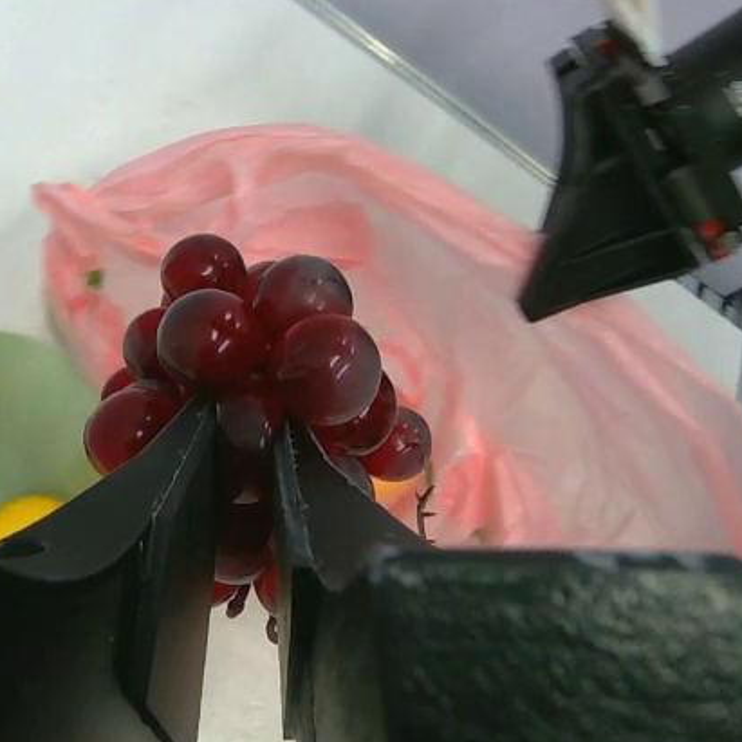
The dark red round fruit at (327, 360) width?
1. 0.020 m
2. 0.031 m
1
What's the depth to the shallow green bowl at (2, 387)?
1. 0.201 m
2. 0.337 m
2
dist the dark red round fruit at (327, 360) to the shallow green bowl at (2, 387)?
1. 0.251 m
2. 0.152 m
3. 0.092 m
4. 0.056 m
1
